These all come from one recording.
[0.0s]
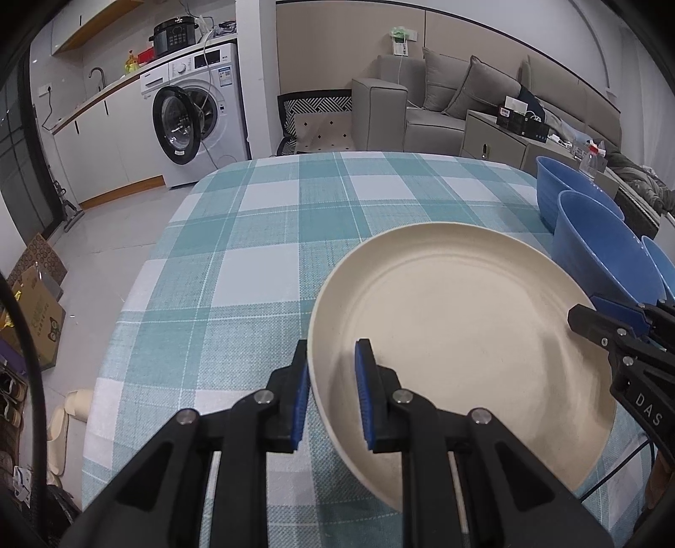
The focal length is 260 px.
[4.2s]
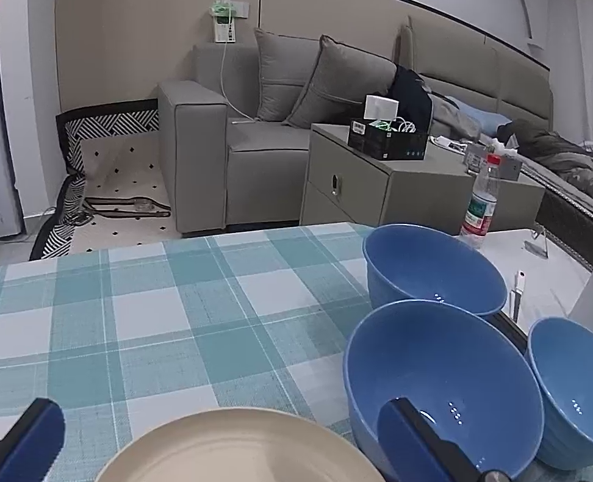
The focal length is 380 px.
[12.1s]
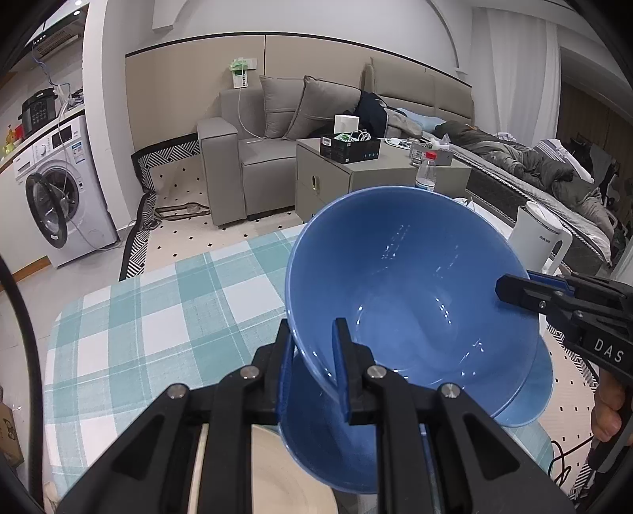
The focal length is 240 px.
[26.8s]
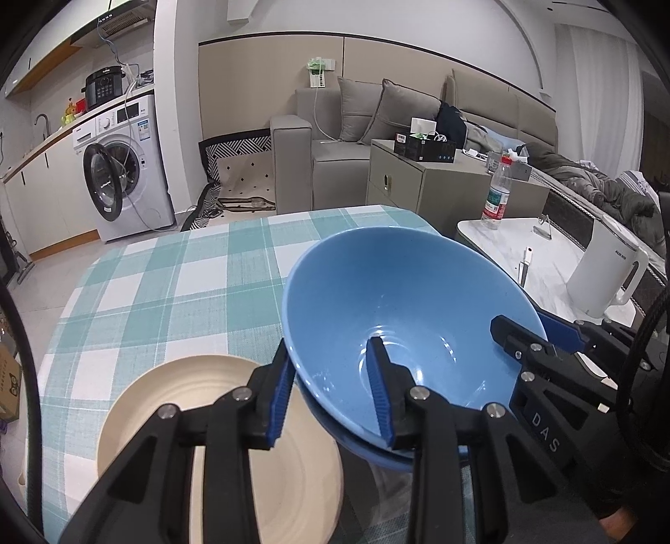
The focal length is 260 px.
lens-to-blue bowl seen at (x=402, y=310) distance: 8 in.
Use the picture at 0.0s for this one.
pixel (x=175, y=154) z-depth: 45 in.
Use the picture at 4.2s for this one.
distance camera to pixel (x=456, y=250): 17 in.
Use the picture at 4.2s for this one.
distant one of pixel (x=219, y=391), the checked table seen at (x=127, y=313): The checked table seen at (x=127, y=313).
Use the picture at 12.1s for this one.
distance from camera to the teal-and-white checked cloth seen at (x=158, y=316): 13 in.
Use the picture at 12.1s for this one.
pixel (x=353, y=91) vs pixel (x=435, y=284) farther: Pixel (x=353, y=91).
